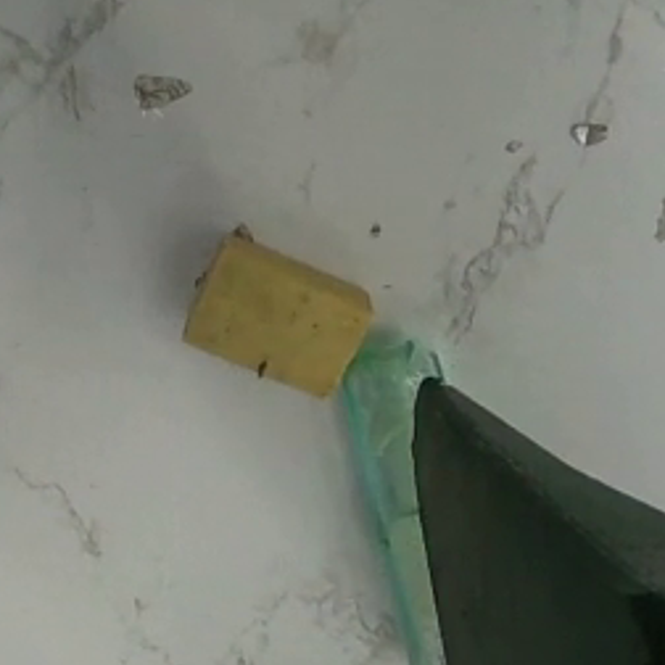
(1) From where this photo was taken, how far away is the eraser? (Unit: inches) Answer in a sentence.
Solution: In camera coordinates, the eraser has a depth of 8.0 inches.
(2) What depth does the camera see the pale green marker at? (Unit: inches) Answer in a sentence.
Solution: From where the picture was taken, the pale green marker is about 8.5 inches away.
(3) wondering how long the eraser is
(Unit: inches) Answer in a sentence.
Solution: In the real world, the longest dimension of the eraser is about 1.3 inches.
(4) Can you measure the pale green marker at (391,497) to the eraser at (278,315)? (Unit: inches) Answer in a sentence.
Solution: Taking depth into account, the pale green marker and the eraser are 1.9 inches apart.
